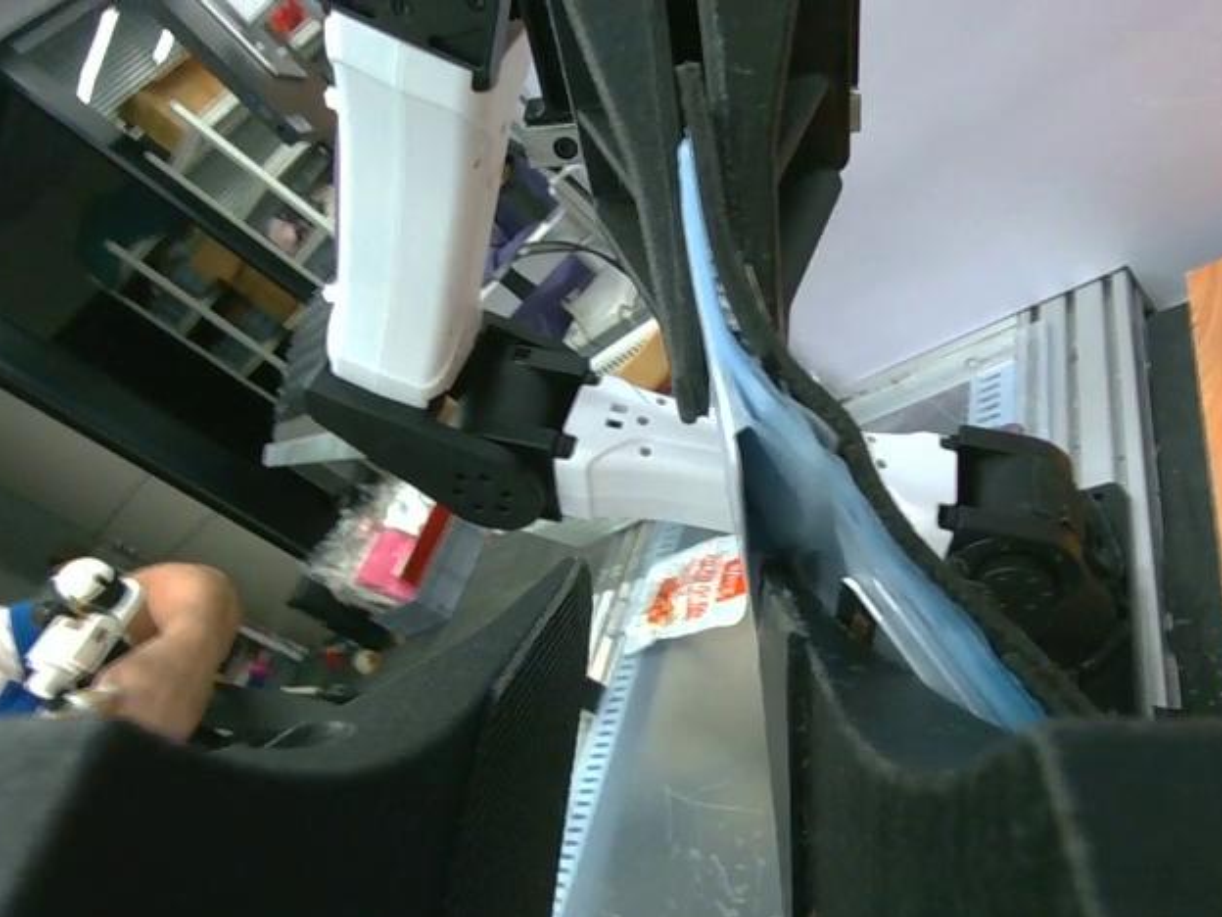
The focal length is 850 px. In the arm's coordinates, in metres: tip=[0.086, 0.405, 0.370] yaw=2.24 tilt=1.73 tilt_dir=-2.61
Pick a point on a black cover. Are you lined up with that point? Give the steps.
Black cover: at (81, 831)
Where the gripper would land, going straight down: below the picture
Offset right in the picture ≈ 0.032 m
Offset up in the picture ≈ -0.089 m (measured parallel to the ground, though from here the point appears above the landing spot)
Picture right, in the arm's axes = (cos(yaw), sin(yaw)) = (cos(2.24), sin(2.24)) = (-0.620, 0.784)
Picture up, in the arm's axes = (-sin(yaw), cos(yaw)) = (-0.784, -0.620)
Move = offset right × picture right + offset up × picture up = 0.032 × (-0.620, 0.784) + (-0.089) × (-0.784, -0.620) = (0.050, 0.080) m
New position = tip + move = (0.086, 0.405) + (0.050, 0.080) = (0.136, 0.485) m
Length of the move = √(0.050² + 0.080²) = 0.094 m
Lined up (within 0.02 m)? 0.094 ≥ 0.02, so no
